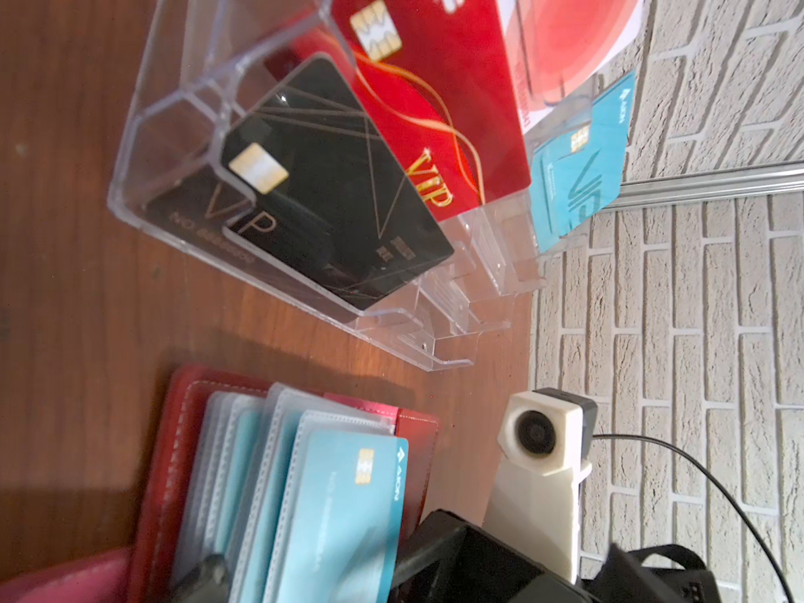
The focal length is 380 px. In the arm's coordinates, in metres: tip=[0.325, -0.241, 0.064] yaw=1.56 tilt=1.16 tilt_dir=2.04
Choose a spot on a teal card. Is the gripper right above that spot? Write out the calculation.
Teal card: pixel (348, 528)
Going straight down, the gripper lands at: (309, 544)
Offset right in the picture ~ 0.016 m
Offset up in the picture ~ -0.003 m
Picture right, in the arm's axes = (cos(yaw), sin(yaw)) = (cos(1.56), sin(1.56)) = (0.011, 1.000)
Picture up, in the arm's axes = (-sin(yaw), cos(yaw)) = (-1.000, 0.011)
Move = offset right * picture right + offset up * picture up = 0.016 * (0.011, 1.000) + (-0.003) * (-1.000, 0.011) = (0.003, 0.016) m
Target = tip + move = (0.325, -0.241) + (0.003, 0.016) = (0.328, -0.225) m
Length of the move = sqrt(0.003**2 + 0.016**2) = 0.016 m
Lined up (within 0.02 m)? 0.016 < 0.02, so yes
